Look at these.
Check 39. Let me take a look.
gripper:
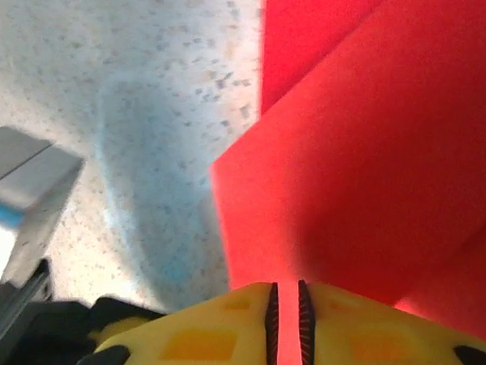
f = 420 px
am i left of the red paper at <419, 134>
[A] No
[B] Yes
B
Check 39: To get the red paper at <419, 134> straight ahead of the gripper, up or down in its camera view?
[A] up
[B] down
A
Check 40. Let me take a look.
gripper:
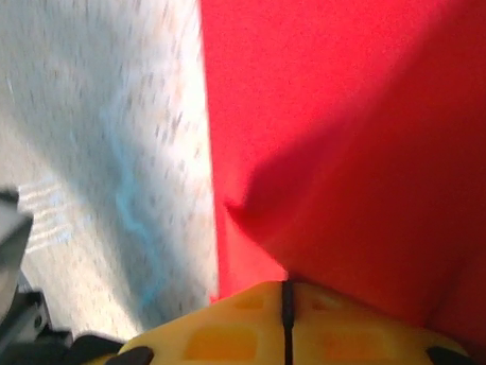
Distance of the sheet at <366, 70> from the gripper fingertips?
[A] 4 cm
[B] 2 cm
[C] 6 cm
C
